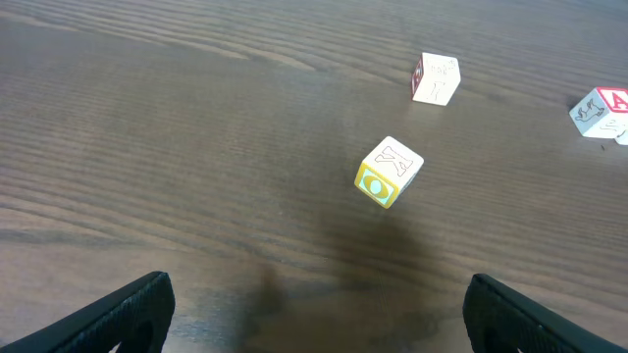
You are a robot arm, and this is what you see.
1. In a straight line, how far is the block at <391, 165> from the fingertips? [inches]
4.9
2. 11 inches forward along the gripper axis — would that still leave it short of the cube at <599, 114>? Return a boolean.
False
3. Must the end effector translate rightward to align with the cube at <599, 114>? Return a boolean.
True
